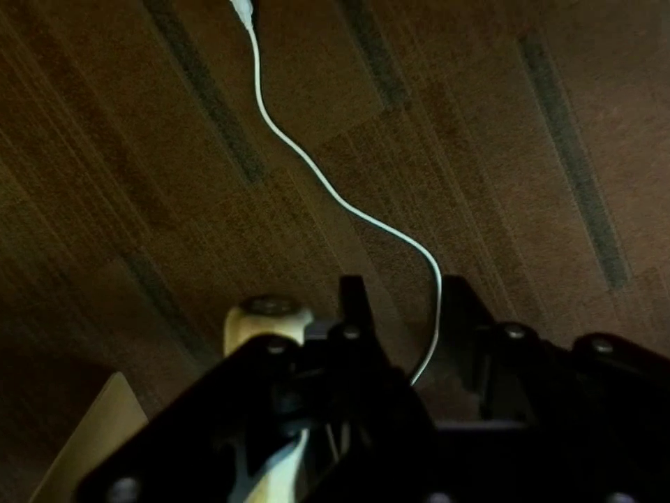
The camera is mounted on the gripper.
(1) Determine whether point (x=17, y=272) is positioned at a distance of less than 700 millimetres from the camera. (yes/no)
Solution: No
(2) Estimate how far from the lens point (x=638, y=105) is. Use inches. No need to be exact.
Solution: 45 inches
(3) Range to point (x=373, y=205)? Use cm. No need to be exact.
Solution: 110 centimetres
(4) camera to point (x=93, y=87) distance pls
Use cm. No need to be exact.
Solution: 95 centimetres
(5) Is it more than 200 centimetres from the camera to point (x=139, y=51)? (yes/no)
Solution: No
